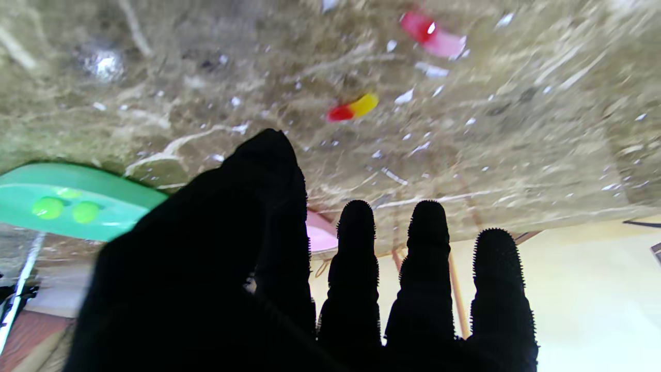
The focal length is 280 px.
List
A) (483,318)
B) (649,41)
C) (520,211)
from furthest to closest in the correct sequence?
(520,211)
(649,41)
(483,318)

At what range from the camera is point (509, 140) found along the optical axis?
0.662ft

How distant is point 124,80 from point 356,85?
4.48 inches

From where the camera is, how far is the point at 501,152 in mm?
217

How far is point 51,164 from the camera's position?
19.5 centimetres

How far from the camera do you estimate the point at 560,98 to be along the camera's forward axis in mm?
162

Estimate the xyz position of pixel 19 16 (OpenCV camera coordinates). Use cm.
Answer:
(-12.0, -6.6, 10.4)

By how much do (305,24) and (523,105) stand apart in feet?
0.448

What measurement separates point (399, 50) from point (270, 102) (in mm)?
71

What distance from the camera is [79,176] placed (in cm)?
19.6

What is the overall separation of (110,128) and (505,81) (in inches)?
8.95

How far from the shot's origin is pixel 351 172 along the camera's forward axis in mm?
238

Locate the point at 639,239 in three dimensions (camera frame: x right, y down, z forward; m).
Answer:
(0.467, 0.076, 0.422)

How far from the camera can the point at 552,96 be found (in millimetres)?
161

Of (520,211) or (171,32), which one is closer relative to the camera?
(171,32)

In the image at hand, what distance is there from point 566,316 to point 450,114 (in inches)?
17.08

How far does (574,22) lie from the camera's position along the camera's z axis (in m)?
0.118

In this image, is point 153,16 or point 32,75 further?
point 32,75

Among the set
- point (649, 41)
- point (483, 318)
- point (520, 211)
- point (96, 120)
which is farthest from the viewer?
point (520, 211)

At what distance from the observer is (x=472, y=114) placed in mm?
172

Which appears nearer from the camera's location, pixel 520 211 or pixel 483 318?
pixel 483 318

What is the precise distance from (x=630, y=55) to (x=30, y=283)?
1.163m

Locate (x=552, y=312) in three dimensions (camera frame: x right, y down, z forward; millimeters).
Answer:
(331, 186, 424)
